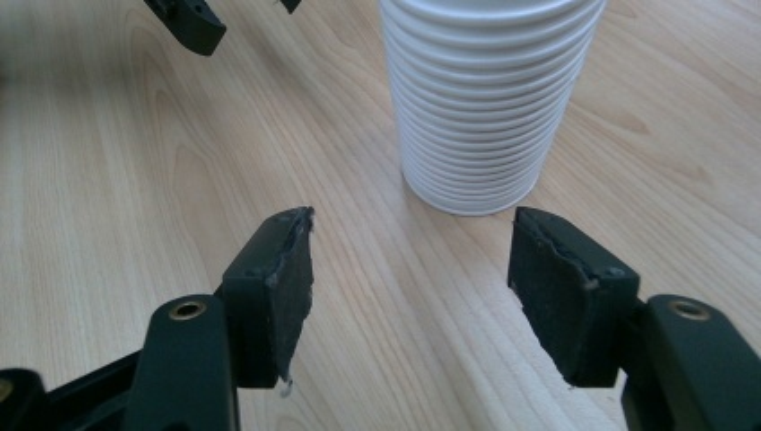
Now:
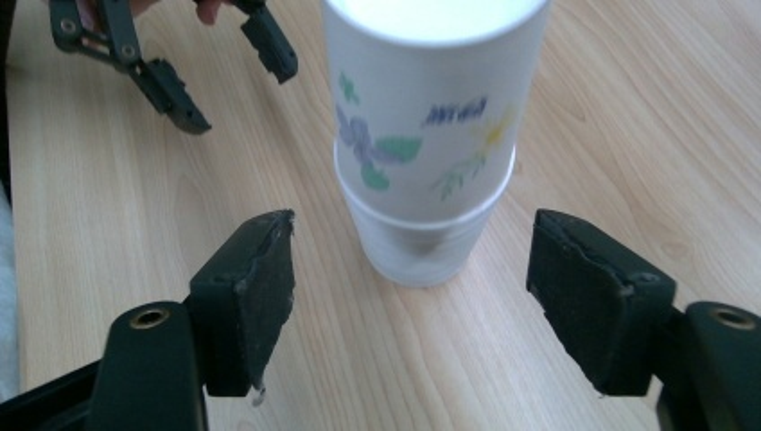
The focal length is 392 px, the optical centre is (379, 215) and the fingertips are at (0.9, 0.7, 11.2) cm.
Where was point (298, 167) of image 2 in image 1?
[314, 114]
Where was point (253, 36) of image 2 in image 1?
out of view
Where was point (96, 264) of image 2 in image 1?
[81, 255]
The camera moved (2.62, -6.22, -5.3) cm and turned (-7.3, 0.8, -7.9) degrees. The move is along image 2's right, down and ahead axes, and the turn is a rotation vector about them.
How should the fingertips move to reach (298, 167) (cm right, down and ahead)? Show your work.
In image 1: (314, 114)
Lens distortion: small
Without the rotation = (314, 114) rotated by (7.3, -0.8, 7.9) degrees = (324, 50)
Shift in y = 50 - 167 = -117 px
Pixels from centre = 50 - 215 = -165 px
Depth = (focal length · move down - pixels from centre · move ahead) / shift = (392 · (-6.22) - (-165) · (-5.3)) / (-117) = (-2438.24 - 874.5) / (-117) = -3312.74 / (-117) = 28.3 cm
Right of the camera = (x - centre x) · depth / focal length = (298 - 379) · 28.3 / 392 = -5.8 cm
Down from the camera = (y - centre y) · depth / focal length = (167 - 215) · 28.3 / 392 = -3.5 cm
From the fingertips = (right, down, depth) - fingertips = (-5.8, -3.5, 28.3) - (0.9, 0.7, 11.2) = (-6.7, -4.2, 17.1) cm
Would closing now pinch that exact spot? no
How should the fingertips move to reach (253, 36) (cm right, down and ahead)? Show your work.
In image 1: out of view, so can't triangulate
Depth by eye ≈ 23.4 cm
Right of the camera = (x - centre x) · depth / focal length = (253 - 379) · 23.4 / 392 = -7.5 cm
Down from the camera = (y - centre y) · depth / focal length = (36 - 215) · 23.4 / 392 = -10.7 cm
From the fingertips = (right, down, depth) - fingertips = (-7.5, -10.7, 23.4) - (0.9, 0.7, 11.2) = (-8.4, -11.4, 12.2) cm
Would closing now pinch that exact spot? no
